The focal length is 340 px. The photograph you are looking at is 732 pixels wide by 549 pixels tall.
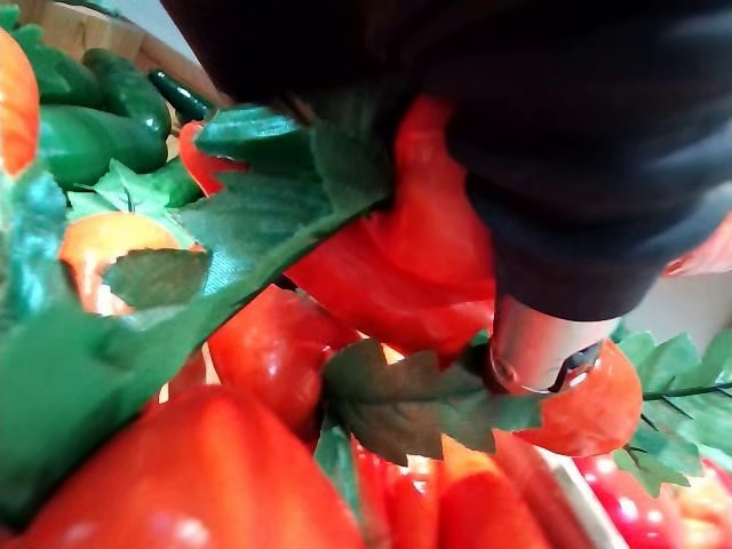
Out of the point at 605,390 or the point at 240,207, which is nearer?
the point at 240,207

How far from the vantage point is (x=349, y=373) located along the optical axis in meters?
0.146

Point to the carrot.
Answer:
(486,503)

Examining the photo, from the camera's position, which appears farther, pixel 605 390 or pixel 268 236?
pixel 605 390

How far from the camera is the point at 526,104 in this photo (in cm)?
5.8

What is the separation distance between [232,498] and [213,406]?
0.023m

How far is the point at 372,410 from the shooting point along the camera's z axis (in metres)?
0.143

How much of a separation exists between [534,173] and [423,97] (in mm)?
28

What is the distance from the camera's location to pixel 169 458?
0.077 metres

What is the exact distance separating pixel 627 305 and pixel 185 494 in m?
0.107

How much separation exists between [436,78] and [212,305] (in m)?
0.073

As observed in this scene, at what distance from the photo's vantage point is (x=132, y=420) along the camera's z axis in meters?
0.083

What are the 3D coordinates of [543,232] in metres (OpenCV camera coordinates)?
(0.035, -0.011, 0.073)

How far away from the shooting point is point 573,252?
0.072 m

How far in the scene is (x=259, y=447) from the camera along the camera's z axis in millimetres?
91

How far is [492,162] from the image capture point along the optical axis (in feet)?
0.221

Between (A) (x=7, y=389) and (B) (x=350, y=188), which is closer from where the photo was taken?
(A) (x=7, y=389)

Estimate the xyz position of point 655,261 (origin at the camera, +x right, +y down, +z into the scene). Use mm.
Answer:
(57, -5, 71)
